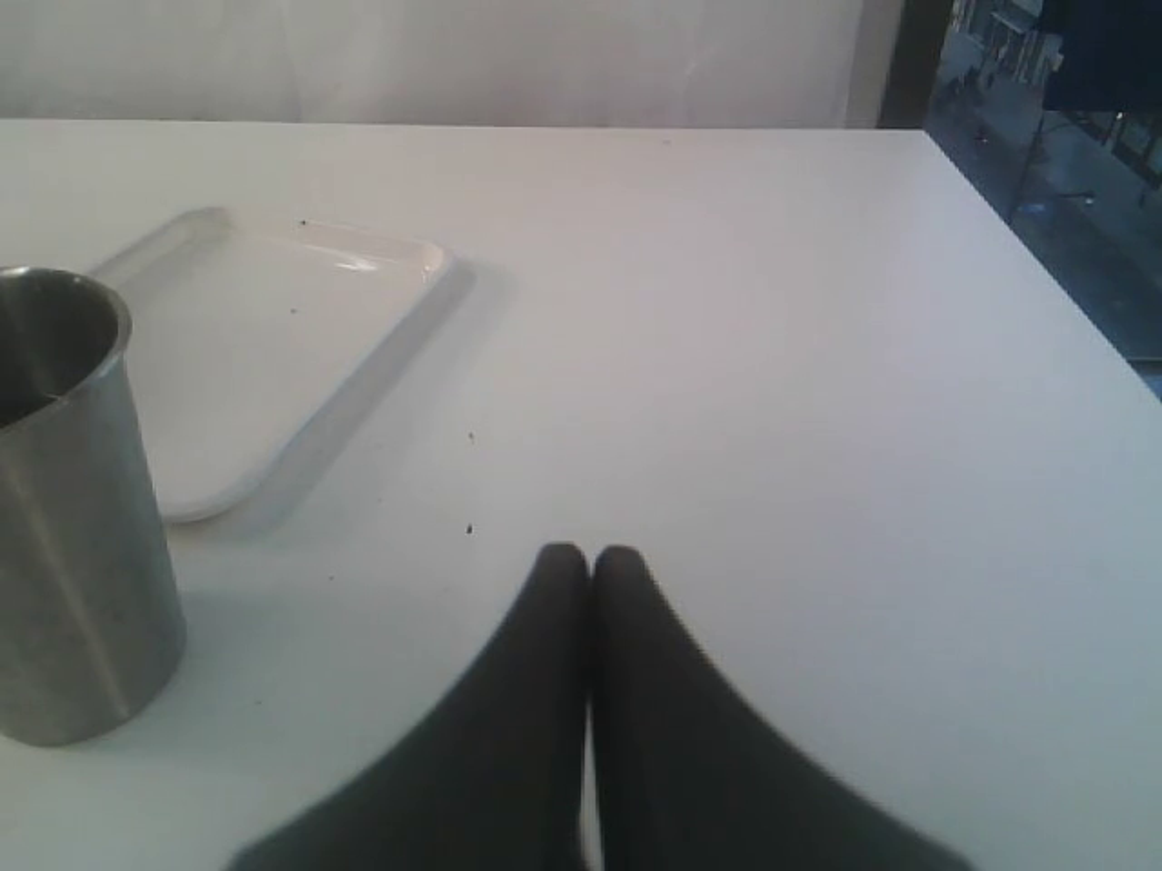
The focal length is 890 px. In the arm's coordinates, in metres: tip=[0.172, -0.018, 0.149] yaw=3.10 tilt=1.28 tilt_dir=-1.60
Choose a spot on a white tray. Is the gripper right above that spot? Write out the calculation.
White tray: pixel (260, 313)
Going straight down, the gripper lands: below the picture
Error right in the picture ≈ -0.172 m
Error up in the picture ≈ 0.342 m
Picture right, in the arm's axes = (cos(yaw), sin(yaw)) = (cos(3.10), sin(3.10)) = (-0.999, 0.042)
Picture up, in the arm's axes = (-sin(yaw), cos(yaw)) = (-0.042, -0.999)
Move = error right × picture right + error up × picture up = -0.172 × (-0.999, 0.042) + 0.342 × (-0.042, -0.999) = (0.157, -0.349) m
Goal = tip + move = (0.172, -0.018) + (0.157, -0.349) = (0.329, -0.367) m
Length of the move = √(0.157² + (-0.349)²) = 0.383 m
Lined up (within 0.02 m)? 0.383 ≥ 0.02, so no
